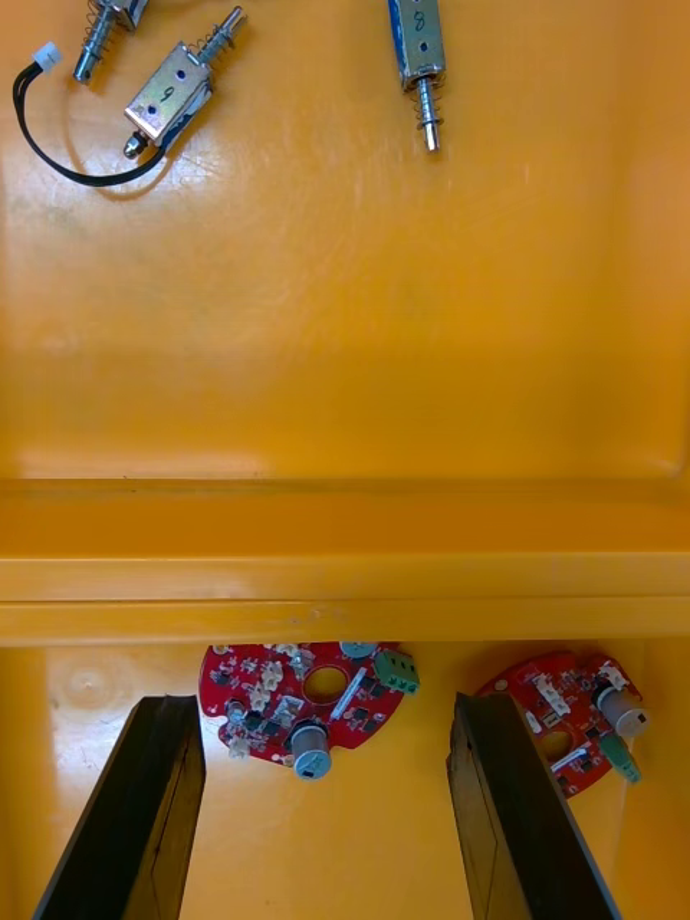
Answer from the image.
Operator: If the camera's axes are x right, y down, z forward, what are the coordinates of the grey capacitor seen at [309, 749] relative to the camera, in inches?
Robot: (-0.4, 5.1, 9.3)
